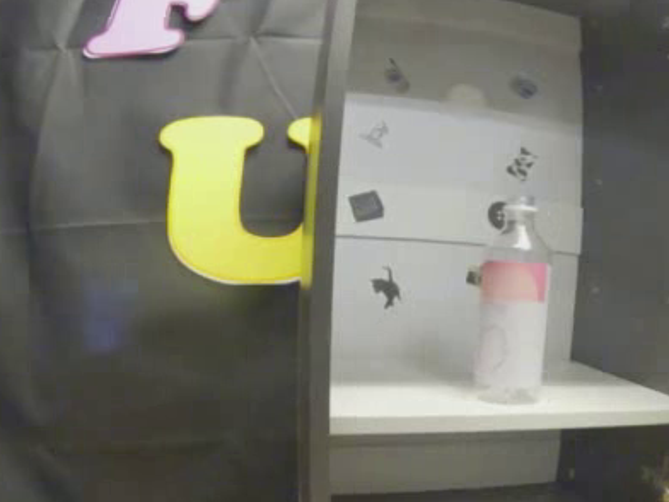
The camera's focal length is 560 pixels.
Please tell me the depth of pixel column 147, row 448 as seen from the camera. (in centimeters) 84.3 cm
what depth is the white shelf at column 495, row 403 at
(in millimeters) 443 mm
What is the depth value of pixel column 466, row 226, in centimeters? 71.3 cm
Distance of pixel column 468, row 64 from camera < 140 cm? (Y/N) Y
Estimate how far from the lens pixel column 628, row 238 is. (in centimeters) 62.2 cm
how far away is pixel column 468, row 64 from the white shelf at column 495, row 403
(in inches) 21.9 in
